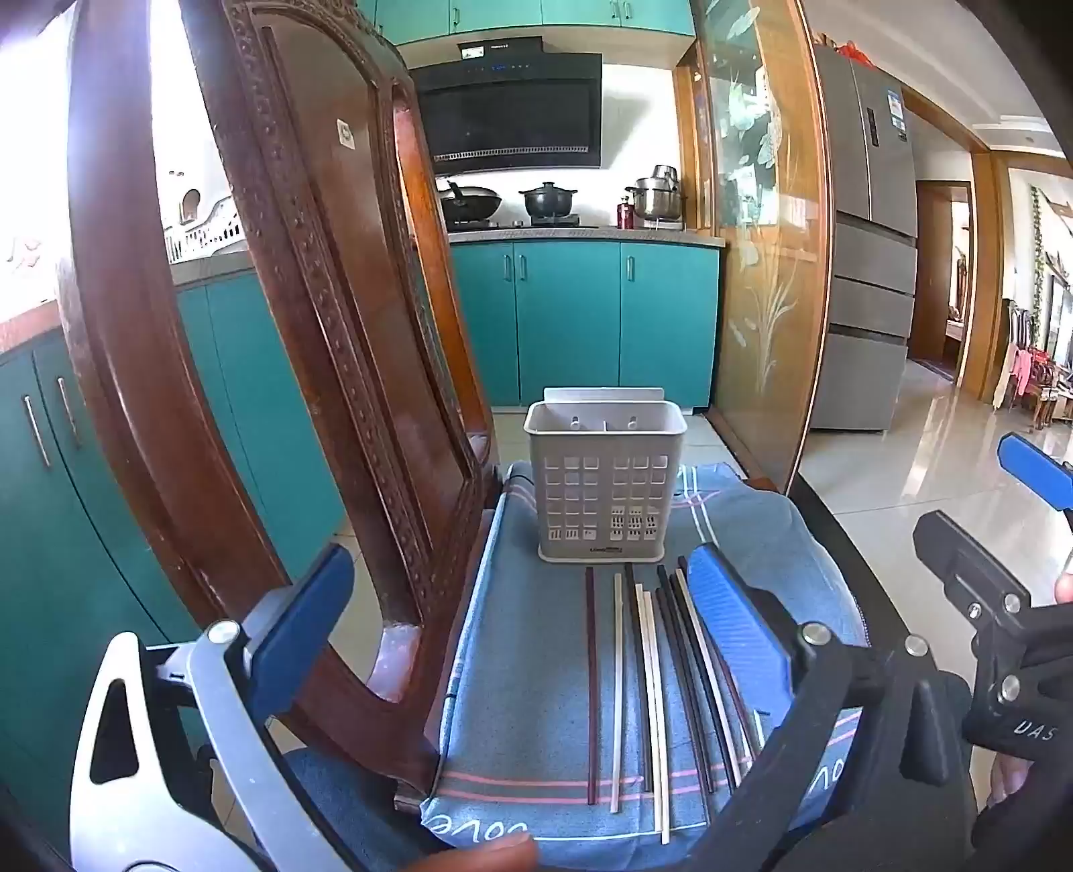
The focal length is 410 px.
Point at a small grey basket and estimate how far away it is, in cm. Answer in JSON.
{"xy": [605, 458], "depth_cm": 36.0}
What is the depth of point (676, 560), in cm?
40.4
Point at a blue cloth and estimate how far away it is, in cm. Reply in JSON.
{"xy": [516, 713], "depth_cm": 26.1}
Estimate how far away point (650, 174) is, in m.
1.75
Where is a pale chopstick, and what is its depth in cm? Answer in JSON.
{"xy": [620, 643], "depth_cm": 31.6}
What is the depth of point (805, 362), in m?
0.93
